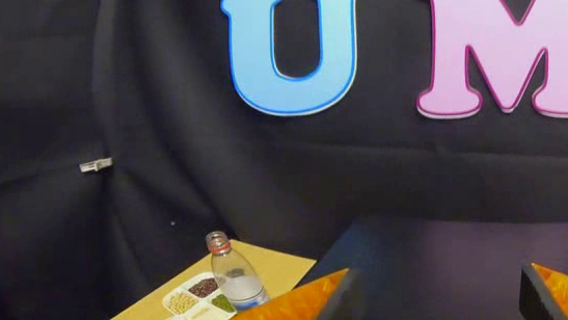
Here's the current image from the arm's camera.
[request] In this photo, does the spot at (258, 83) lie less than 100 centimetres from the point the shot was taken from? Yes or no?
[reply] Yes
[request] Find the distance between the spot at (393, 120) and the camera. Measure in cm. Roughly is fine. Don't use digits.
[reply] Fifty-seven centimetres
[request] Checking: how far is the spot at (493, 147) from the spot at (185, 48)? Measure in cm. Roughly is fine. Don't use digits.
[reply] Seventy-four centimetres
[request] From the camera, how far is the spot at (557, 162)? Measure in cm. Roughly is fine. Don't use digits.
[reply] Forty-two centimetres
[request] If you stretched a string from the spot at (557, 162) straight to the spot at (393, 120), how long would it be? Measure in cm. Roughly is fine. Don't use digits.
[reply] Thirty-one centimetres
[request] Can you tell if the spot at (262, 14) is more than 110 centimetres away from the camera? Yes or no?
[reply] No
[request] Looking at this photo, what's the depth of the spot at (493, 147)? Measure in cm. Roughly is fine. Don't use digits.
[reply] Forty-eight centimetres
